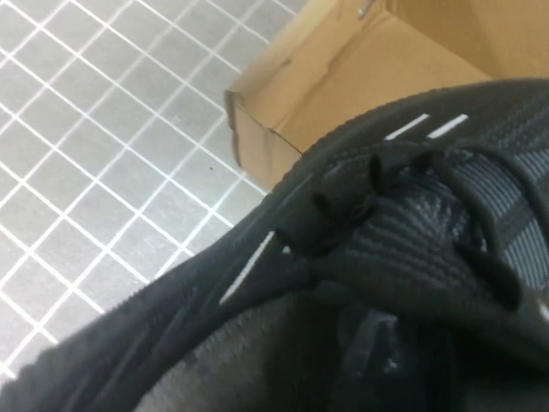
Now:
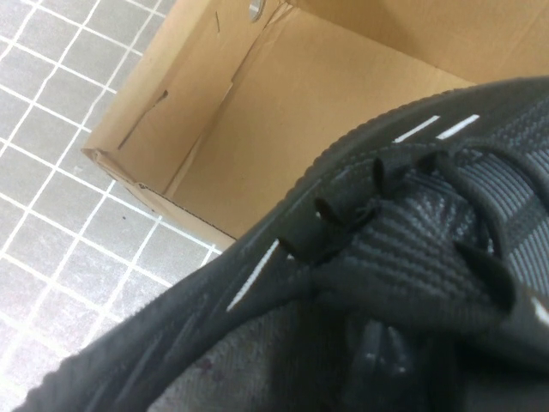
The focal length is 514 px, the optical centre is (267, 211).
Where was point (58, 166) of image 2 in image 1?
[159, 114]
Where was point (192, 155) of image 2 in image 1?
[282, 126]
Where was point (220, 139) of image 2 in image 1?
[308, 116]
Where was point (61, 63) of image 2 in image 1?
[176, 24]
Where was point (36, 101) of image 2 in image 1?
[148, 52]
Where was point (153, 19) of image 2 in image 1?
[264, 1]
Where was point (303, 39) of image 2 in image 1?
[396, 44]
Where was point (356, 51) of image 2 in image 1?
[442, 63]
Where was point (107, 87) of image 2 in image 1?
[214, 52]
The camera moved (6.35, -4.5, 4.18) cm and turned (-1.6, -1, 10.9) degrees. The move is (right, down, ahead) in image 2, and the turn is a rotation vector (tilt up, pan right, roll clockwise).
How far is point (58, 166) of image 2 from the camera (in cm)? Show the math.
In image 1: (159, 114)
Lens distortion: small
Without the rotation = (159, 114) rotated by (1.6, 1, -10.9) degrees = (150, 121)
Disparity in x = 150 - 58 = 92 px
Pixels from centre = 150 - 267 = -117 px
Depth = (focal length × move right - pixels from centre × move ahead) / disparity = (514 × 6.35 - (-117) × 4.18) / 92 = (3263.9 - (-489.06)) / 92 = 3752.96 / 92 = 40.8 cm
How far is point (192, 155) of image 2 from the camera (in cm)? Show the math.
In image 1: (282, 126)
Lens distortion: small
Without the rotation = (282, 126) rotated by (1.6, 1, -10.9) degrees = (273, 109)
Disparity in x = 273 - 192 = 81 px
Pixels from centre = 273 - 267 = 6 px
Depth = (focal length × move right - pixels from centre × move ahead) / disparity = (514 × 6.35 - 6 × 4.18) / 81 = (3263.9 - 25.08) / 81 = 3238.82 / 81 = 40.0 cm
